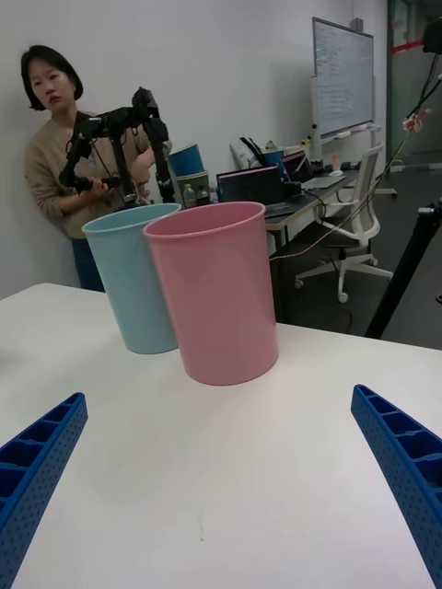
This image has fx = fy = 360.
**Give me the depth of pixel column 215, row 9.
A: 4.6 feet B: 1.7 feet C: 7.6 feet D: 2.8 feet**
C: 7.6 feet

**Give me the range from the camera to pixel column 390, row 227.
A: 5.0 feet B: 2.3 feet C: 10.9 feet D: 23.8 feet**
C: 10.9 feet

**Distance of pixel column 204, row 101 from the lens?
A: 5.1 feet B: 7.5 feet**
B: 7.5 feet

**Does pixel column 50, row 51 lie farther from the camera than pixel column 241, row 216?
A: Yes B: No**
A: Yes

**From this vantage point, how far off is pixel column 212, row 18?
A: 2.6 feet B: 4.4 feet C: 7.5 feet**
C: 7.5 feet

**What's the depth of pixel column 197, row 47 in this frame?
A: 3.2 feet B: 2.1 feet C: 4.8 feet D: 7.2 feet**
D: 7.2 feet

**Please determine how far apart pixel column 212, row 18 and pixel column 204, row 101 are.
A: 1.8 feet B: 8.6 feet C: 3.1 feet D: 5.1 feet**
A: 1.8 feet

